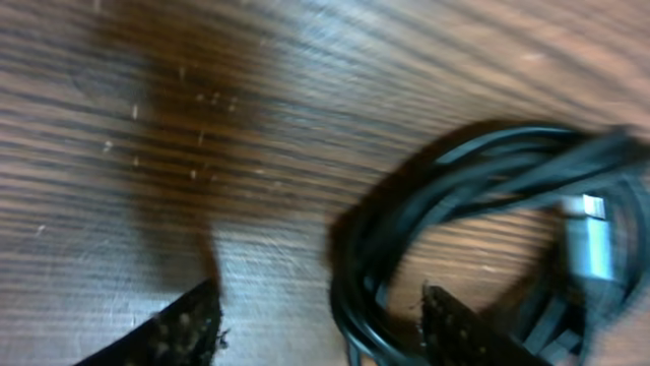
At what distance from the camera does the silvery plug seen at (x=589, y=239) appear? 107 mm
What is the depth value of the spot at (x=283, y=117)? 88 mm
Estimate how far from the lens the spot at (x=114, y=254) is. 89 mm
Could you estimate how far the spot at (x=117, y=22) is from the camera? 72 mm
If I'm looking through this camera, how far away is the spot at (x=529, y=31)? 98 mm
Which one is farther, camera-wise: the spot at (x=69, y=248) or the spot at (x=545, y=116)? the spot at (x=545, y=116)
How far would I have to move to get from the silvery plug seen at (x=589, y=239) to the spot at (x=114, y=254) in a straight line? 145 mm
